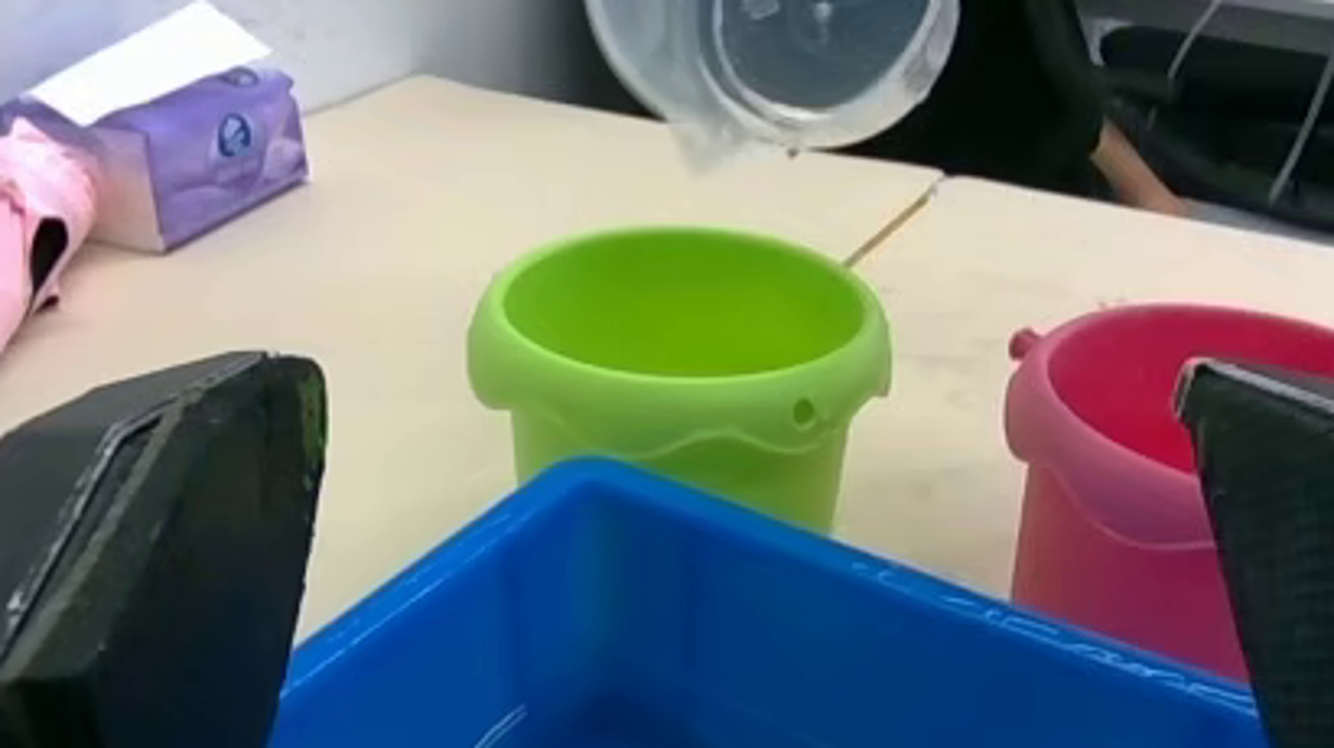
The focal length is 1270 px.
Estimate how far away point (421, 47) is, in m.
0.911
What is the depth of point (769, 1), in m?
0.318
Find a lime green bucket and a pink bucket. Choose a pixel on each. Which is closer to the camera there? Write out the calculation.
Lime green bucket: at (704, 401), depth ≈ 32.4 cm
Pink bucket: at (1114, 534), depth ≈ 27.0 cm
Compare the depths: 27.0 < 32.4
Closer: pink bucket
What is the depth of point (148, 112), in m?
0.633
